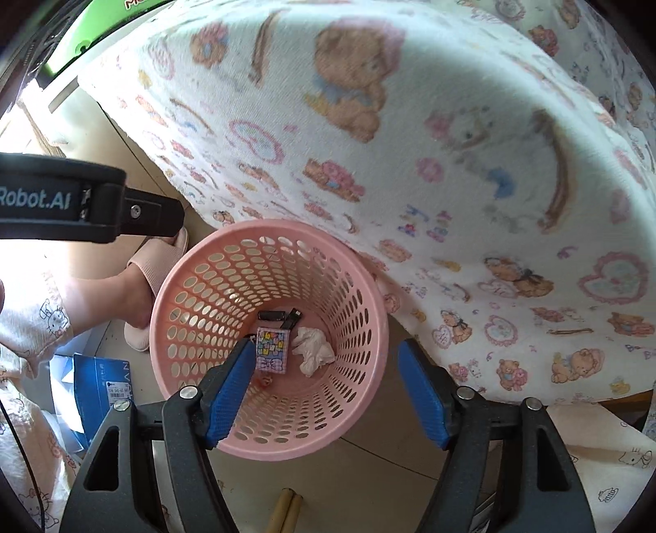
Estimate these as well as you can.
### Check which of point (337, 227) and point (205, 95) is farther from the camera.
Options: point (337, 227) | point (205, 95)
point (337, 227)

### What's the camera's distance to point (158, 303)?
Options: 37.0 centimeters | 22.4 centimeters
22.4 centimeters

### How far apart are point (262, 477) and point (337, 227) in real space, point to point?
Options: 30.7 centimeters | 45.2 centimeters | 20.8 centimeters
45.2 centimeters

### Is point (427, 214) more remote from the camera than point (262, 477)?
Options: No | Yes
No

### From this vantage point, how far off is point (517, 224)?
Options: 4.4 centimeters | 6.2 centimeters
6.2 centimeters

